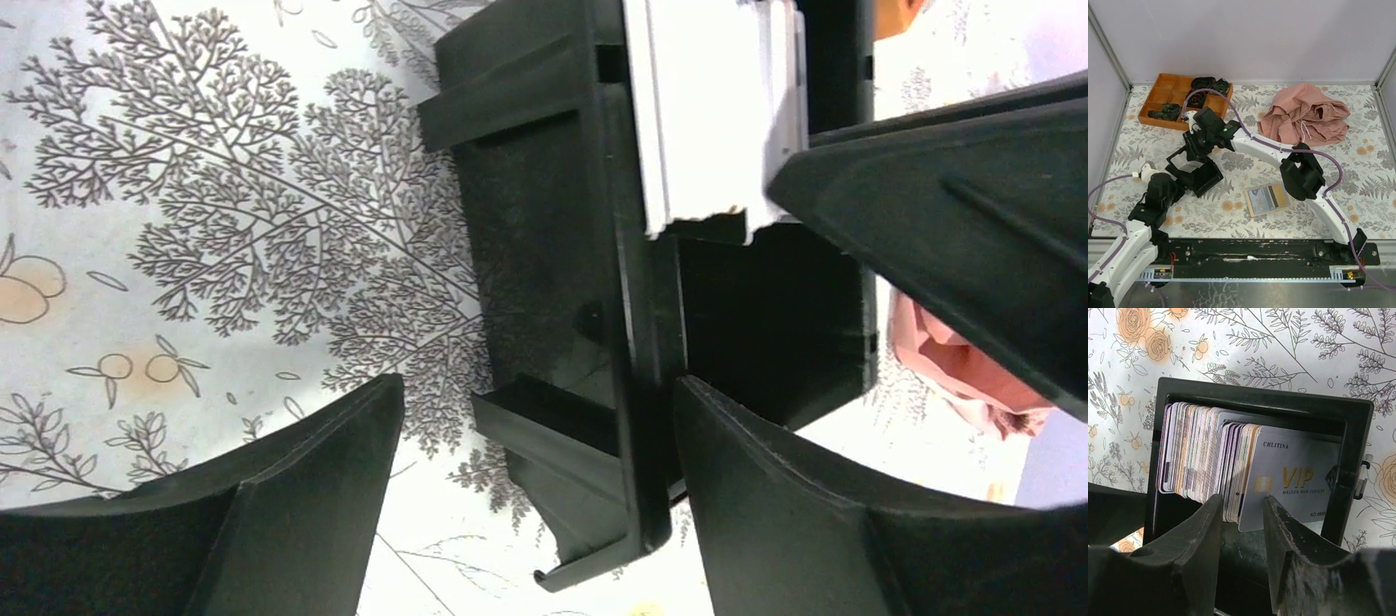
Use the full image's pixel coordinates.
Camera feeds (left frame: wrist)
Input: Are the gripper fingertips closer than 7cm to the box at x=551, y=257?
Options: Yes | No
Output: Yes
